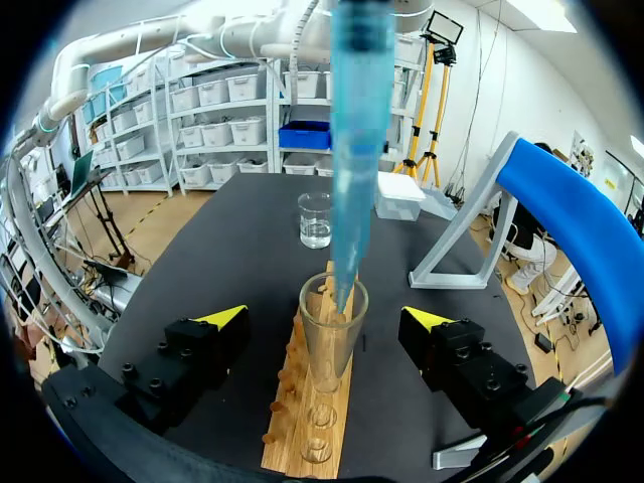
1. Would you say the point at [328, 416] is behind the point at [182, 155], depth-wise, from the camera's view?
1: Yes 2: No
2
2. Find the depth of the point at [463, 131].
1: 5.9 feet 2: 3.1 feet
1
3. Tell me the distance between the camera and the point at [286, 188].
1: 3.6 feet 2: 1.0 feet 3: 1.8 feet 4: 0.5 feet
3
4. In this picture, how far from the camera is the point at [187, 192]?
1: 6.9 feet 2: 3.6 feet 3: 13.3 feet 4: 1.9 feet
1
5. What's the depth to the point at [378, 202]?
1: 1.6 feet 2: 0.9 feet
1
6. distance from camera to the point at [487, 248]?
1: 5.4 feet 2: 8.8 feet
1
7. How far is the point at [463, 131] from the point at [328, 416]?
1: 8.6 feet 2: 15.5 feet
1
